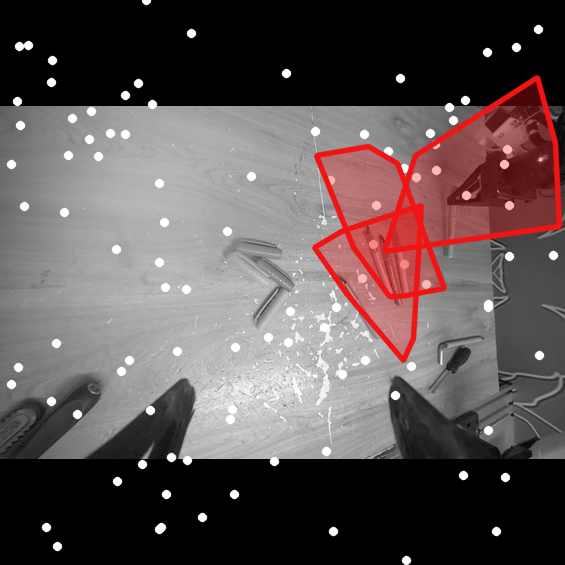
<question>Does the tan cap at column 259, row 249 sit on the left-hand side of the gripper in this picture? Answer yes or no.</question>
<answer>yes</answer>
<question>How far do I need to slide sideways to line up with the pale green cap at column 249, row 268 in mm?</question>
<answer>left: 42</answer>
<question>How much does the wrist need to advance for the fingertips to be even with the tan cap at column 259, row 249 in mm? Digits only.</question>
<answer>171</answer>
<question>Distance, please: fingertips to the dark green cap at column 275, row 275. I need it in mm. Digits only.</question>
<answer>166</answer>
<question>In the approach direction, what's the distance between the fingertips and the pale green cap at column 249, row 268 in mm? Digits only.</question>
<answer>154</answer>
